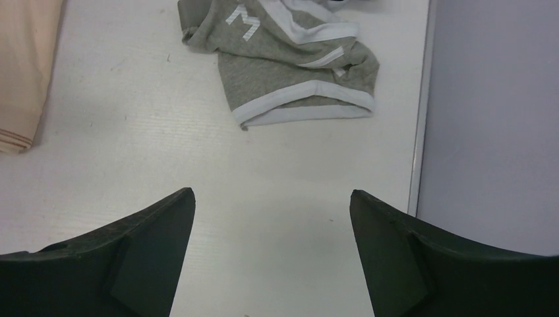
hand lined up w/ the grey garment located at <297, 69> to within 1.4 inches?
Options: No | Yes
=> No
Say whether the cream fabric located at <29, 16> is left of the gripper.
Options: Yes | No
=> Yes
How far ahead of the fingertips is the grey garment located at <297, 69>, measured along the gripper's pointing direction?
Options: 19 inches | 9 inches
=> 9 inches
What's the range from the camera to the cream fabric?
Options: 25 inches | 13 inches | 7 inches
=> 13 inches
